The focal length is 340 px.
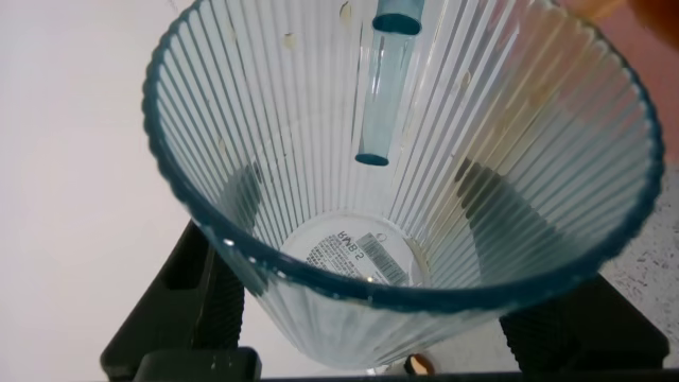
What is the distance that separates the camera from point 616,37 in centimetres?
14.4

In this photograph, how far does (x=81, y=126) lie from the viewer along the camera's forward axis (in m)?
0.317

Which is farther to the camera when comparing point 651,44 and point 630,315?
point 651,44

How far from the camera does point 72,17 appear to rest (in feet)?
0.895

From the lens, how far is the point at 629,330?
2.63 inches

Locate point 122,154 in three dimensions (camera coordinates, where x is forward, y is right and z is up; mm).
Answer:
(328, -203, 34)

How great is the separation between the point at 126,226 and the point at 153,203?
1.73 inches

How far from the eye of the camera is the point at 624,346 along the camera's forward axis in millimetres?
64

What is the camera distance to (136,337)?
0.066 m

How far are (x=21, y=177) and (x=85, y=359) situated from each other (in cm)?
23.3

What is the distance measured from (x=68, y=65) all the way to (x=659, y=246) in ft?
1.470

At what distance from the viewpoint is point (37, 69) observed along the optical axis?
0.966 ft

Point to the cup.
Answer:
(265,106)

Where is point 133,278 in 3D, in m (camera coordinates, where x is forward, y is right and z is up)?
(0.376, -0.221, -0.098)

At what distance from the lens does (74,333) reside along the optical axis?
401 mm

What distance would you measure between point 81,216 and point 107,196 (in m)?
0.040

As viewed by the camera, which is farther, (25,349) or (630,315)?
(25,349)

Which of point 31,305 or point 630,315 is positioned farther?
point 31,305
